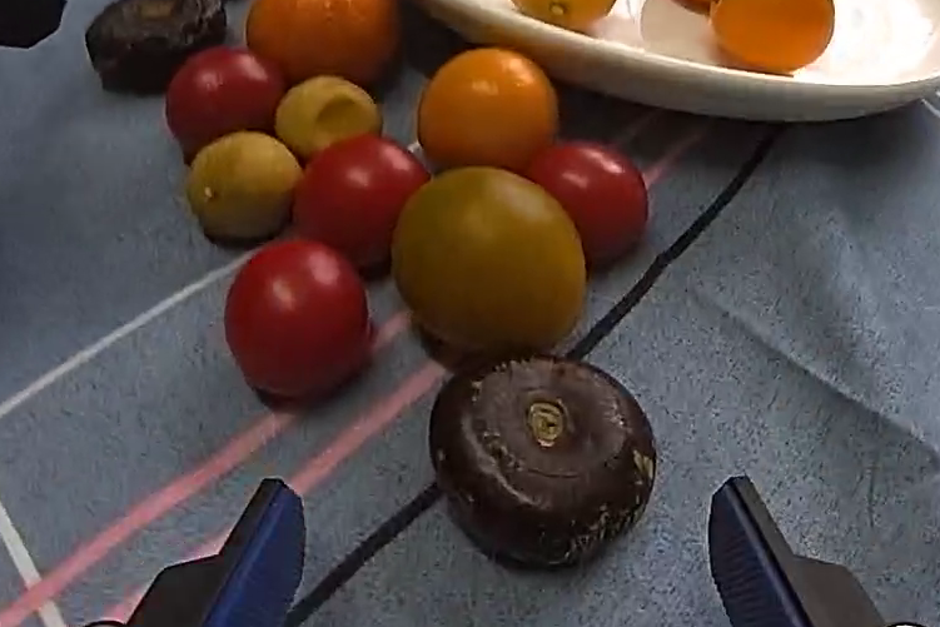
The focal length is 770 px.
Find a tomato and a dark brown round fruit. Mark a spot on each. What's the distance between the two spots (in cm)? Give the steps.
Tomato: at (299, 321), depth: about 14.1 cm
Dark brown round fruit: at (542, 451), depth: about 13.1 cm
Gap across the image: about 5.0 cm
Depth gap = 14.1 - 13.1 = 1.0 cm
Straight-line distance = sqrt(gap across the image^2 + depth gap^2) = sqrt(5.0^2 + 1.0^2) = 5.1 cm
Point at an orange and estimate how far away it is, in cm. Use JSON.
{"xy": [319, 21], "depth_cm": 19.0}
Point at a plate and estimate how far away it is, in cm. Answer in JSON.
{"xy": [918, 16], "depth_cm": 25.7}
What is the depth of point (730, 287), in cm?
18.2
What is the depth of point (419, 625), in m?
0.128
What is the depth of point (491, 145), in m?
0.176
